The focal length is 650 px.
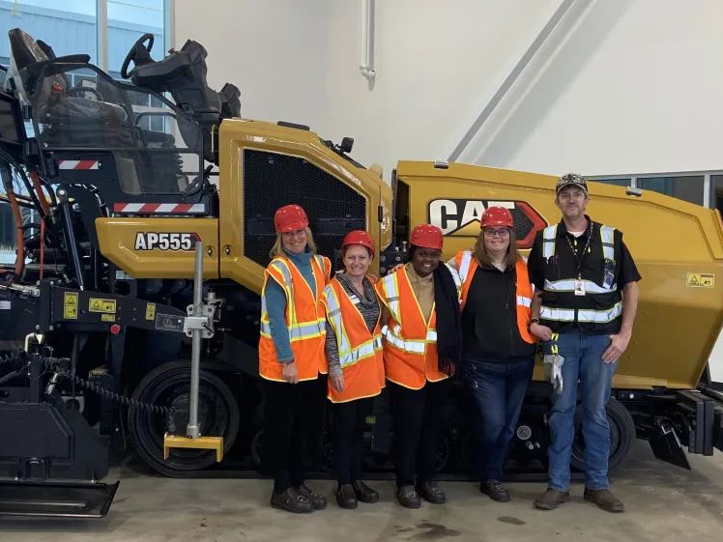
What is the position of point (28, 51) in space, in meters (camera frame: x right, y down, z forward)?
(-2.06, -1.35, 3.92)

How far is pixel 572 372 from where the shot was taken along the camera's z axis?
3.67 metres

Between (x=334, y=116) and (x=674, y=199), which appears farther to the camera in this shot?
(x=334, y=116)

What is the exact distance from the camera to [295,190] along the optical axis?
388 cm

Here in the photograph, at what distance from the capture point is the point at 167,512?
140 inches

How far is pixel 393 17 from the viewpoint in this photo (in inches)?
359

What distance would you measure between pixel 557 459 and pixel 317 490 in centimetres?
143

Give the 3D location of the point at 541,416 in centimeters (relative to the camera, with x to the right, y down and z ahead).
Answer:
(116, 94, 420)

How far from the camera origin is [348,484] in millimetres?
3652

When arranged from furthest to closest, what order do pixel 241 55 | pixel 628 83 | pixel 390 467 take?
1. pixel 241 55
2. pixel 628 83
3. pixel 390 467

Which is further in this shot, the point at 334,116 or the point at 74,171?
the point at 334,116

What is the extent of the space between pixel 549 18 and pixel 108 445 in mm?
6528

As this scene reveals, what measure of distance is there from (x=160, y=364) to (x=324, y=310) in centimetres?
150

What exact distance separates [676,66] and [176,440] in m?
6.43

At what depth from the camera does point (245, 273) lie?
3.86 m

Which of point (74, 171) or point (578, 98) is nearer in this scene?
point (74, 171)

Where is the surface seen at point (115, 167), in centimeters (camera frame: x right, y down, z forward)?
(-149, -63, 386)

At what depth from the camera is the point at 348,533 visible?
3326 millimetres

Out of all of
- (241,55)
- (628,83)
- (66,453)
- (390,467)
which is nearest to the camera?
(66,453)

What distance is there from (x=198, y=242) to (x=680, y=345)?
3011 millimetres

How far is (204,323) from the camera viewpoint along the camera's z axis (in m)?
3.53

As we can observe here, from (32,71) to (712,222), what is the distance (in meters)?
4.29

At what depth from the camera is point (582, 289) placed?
3587 millimetres
